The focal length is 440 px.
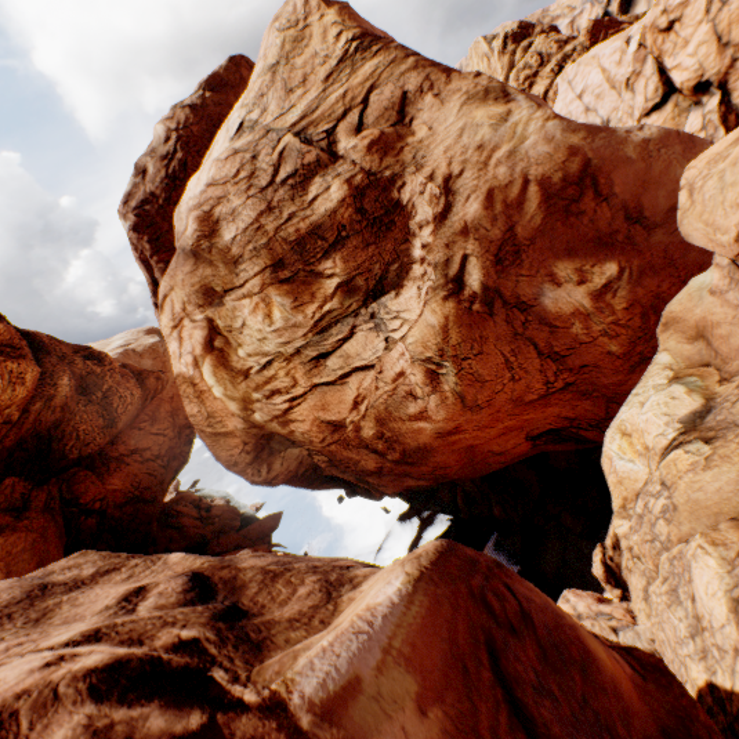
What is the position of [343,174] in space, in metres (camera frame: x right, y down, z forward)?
(-1.24, -8.92, 20.33)

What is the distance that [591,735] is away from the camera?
15.0 ft

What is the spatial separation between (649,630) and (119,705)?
1366cm

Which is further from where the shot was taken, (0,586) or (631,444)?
(631,444)

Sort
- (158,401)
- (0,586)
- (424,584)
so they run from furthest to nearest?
(158,401), (0,586), (424,584)

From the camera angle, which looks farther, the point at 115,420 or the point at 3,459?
the point at 115,420

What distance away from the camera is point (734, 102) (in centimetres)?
3044

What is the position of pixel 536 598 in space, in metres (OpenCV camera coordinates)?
(2.12, 2.93, 5.71)

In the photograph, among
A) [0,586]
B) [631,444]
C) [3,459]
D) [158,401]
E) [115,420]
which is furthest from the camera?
[158,401]

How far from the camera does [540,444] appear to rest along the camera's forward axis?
20744 millimetres

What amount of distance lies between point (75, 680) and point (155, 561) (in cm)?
350

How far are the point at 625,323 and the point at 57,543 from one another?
1488 inches

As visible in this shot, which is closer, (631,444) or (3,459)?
(631,444)

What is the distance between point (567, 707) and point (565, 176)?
17.5 meters

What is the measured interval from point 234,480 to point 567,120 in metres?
63.0

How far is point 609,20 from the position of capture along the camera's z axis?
5397 cm

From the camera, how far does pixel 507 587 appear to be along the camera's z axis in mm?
5130

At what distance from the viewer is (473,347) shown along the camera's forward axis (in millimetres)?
18164

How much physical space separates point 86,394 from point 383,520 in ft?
89.8

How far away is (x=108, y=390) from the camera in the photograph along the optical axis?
32.9 meters

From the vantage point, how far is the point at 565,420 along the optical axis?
1925 centimetres

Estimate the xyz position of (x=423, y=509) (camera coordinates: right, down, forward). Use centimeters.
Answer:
(484, 1272, 4038)

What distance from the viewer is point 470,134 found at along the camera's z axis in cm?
1895
